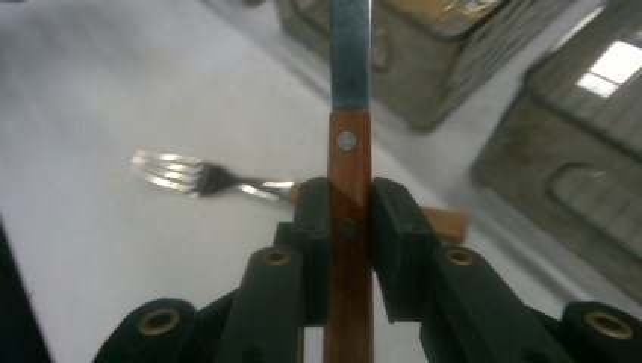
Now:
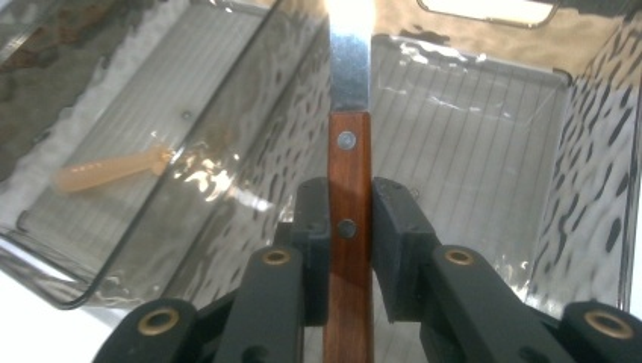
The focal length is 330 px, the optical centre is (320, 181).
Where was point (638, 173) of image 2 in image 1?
out of view
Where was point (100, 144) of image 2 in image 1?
out of view
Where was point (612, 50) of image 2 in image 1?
out of view
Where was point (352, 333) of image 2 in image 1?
moved
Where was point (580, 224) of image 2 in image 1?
out of view
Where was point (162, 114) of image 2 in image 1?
out of view
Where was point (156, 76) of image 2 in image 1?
out of view
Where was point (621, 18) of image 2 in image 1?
out of view
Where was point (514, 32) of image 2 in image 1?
out of view
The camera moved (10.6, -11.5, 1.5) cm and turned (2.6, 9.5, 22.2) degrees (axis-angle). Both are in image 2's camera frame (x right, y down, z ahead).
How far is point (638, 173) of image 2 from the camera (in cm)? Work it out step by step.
In image 1: out of view, so can't triangulate
Estimated depth ≈ 12.3 cm
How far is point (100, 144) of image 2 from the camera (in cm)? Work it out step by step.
In image 1: out of view, so can't triangulate
Estimated depth ≈ 26.0 cm
